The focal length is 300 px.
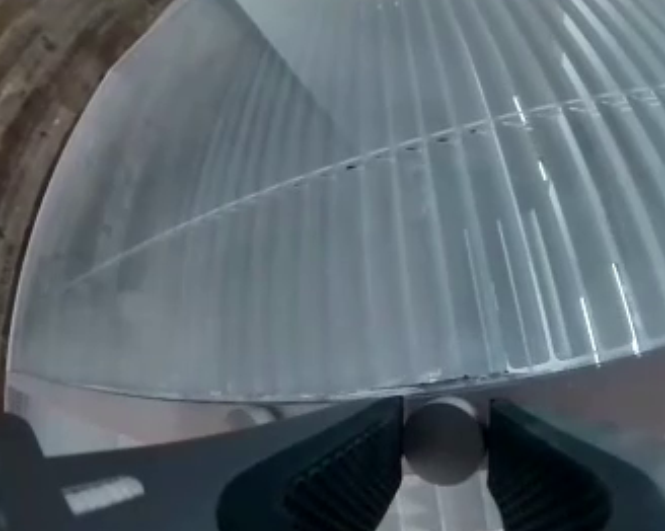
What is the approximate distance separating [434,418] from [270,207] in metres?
0.17

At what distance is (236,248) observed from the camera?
22.8 cm

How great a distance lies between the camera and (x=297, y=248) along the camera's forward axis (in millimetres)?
195

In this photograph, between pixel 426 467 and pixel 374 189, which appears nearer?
pixel 426 467

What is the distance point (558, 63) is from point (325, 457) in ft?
0.80

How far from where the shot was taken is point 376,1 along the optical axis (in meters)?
0.27

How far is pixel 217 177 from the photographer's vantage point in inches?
11.19

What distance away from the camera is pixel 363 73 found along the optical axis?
0.766ft

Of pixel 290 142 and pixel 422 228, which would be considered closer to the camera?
pixel 422 228

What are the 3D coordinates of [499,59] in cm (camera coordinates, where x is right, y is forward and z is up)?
(10.7, 16.7, 14.8)

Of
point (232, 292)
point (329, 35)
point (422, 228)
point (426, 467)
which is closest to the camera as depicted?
point (426, 467)

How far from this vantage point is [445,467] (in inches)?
4.08

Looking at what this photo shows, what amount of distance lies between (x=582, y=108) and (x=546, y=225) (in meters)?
0.09

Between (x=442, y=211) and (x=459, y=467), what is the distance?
0.12 meters

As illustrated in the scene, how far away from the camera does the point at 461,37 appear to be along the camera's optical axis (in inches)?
7.63

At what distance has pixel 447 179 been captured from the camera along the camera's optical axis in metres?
0.15

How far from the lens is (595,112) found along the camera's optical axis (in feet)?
0.38

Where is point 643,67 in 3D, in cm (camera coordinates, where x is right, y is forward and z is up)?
(18.4, 10.4, 13.1)

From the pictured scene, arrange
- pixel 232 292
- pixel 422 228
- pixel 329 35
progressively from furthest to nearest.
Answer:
pixel 329 35, pixel 232 292, pixel 422 228

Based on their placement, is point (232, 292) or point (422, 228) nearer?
point (422, 228)

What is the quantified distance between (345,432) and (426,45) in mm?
267

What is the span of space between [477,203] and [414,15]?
0.732ft

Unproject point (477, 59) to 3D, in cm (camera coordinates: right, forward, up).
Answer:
(9.4, 17.8, 15.1)
